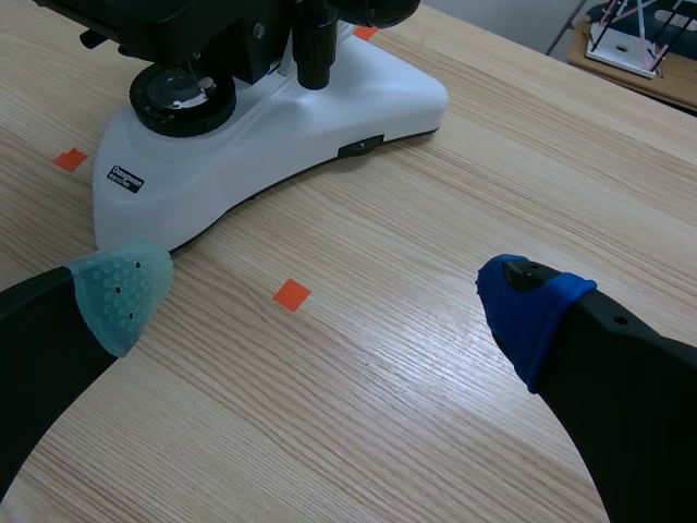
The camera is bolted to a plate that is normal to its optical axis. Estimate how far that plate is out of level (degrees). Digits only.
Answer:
29
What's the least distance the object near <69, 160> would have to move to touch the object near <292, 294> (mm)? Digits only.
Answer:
197
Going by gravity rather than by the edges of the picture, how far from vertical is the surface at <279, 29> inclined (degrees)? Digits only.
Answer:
10
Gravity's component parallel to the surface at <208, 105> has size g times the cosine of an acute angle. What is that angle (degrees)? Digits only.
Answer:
81
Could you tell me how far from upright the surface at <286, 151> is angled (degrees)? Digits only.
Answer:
3
